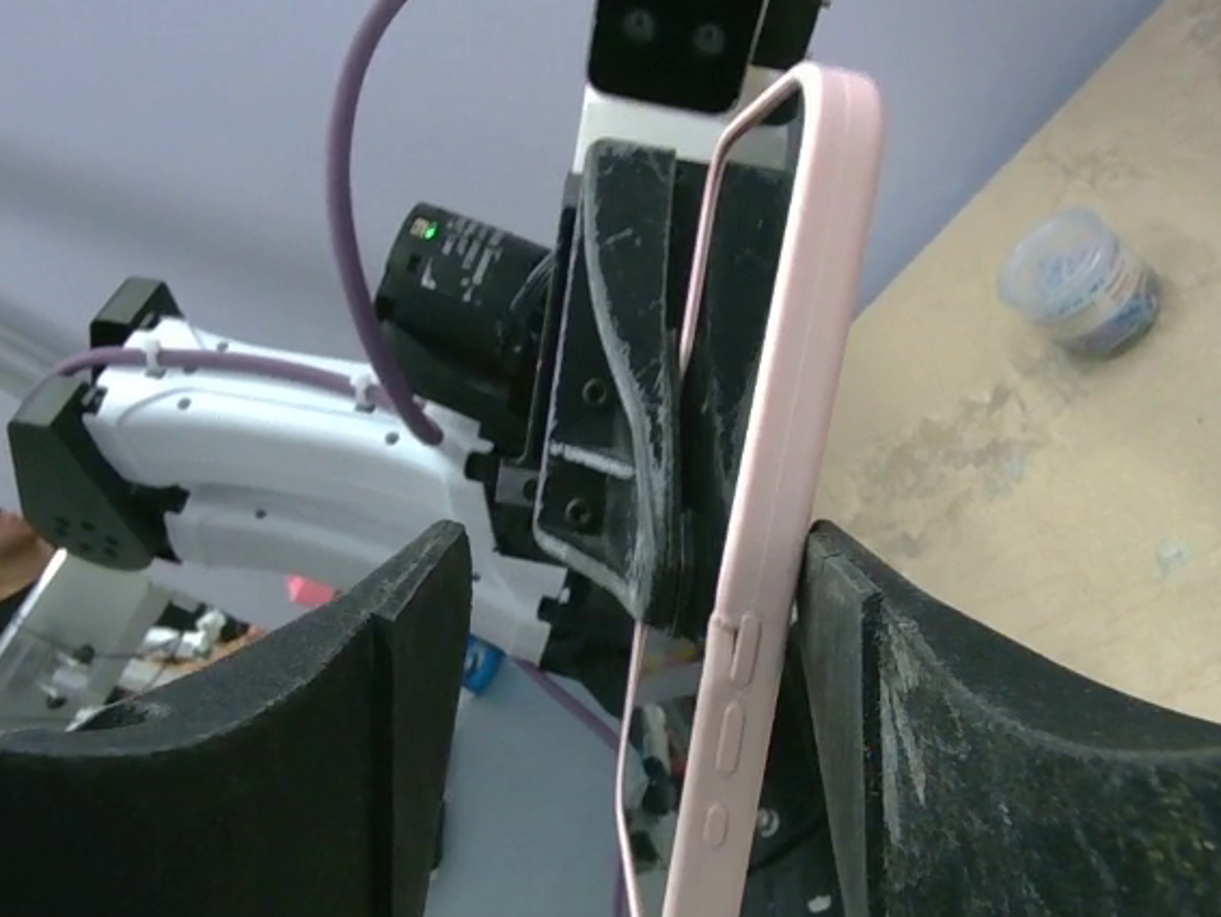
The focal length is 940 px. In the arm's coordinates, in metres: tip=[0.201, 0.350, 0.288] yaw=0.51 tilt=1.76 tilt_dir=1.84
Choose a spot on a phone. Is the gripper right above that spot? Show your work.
Phone: pixel (838, 96)
Where the gripper would land: right of the image
Gap right in the image ≈ 0.067 m, after correcting for the viewing angle (in raw pixels, the point is left of the landing spot)
Gap up in the image ≈ 0.020 m
Image right, in the arm's axes = (cos(yaw), sin(yaw)) = (cos(0.51), sin(0.51)) = (0.873, 0.488)
Image up, in the arm's axes = (-sin(yaw), cos(yaw)) = (-0.488, 0.873)
Move = gap right * image right + gap up * image up = 0.067 * (0.873, 0.488) + 0.020 * (-0.488, 0.873) = (0.049, 0.050) m
Target = tip + move = (0.201, 0.350) + (0.049, 0.050) = (0.250, 0.400) m
Length of the move = sqrt(0.049^2 + 0.050^2) = 0.070 m
Lined up (within 0.02 m)? 0.070 >= 0.02, so no
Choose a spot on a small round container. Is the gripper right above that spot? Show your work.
Small round container: pixel (1079, 288)
Where the gripper would land: right of the image
Gap right in the image ≈ 0.064 m, after correcting for the viewing angle (in raw pixels, the point is left of the landing spot)
Gap up in the image ≈ 0.292 m
Image right, in the arm's axes = (cos(yaw), sin(yaw)) = (cos(0.51), sin(0.51)) = (0.873, 0.488)
Image up, in the arm's axes = (-sin(yaw), cos(yaw)) = (-0.488, 0.873)
Move = gap right * image right + gap up * image up = 0.064 * (0.873, 0.488) + 0.292 * (-0.488, 0.873) = (-0.087, 0.286) m
Target = tip + move = (0.201, 0.350) + (-0.087, 0.286) = (0.114, 0.636) m
Length of the move = sqrt((-0.087)^2 + 0.286^2) = 0.299 m
Lined up (within 0.02 m)? 0.299 >= 0.02, so no
